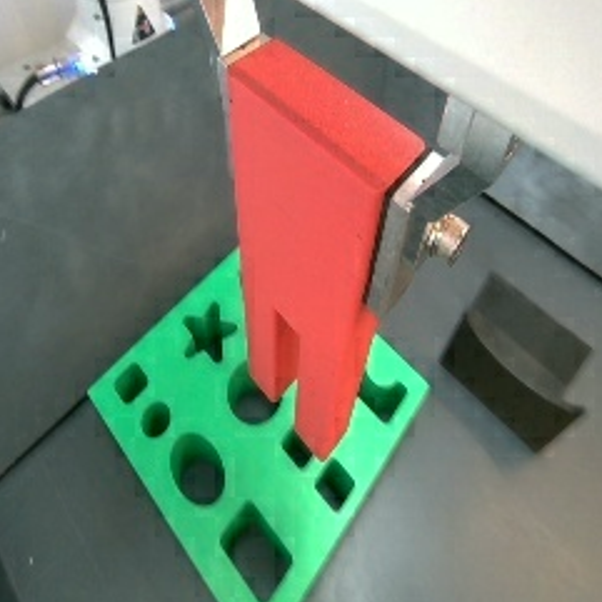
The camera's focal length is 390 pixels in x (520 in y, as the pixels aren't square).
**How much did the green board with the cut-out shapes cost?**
The photo can't tell me what the board cost.

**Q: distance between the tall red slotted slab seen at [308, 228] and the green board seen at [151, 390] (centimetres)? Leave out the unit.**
27.4

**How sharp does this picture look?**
Slightly soft and grainy

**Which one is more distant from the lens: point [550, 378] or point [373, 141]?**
point [550, 378]

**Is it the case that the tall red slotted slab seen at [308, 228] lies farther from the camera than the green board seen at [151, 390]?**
No

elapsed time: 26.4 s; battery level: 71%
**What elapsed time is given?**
26.4 s

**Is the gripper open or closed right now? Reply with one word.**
Open

